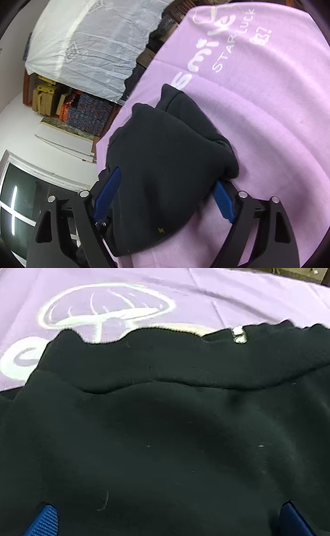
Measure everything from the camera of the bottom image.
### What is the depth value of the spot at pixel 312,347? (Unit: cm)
roughly 14.1 cm

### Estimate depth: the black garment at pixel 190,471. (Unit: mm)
roughly 106 mm

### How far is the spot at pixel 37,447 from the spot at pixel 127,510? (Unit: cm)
roughly 4.8 cm

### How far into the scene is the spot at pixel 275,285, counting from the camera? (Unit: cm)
roughly 41.1 cm

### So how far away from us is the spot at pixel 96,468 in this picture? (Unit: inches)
roughly 4.0 in

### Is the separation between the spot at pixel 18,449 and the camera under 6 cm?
no

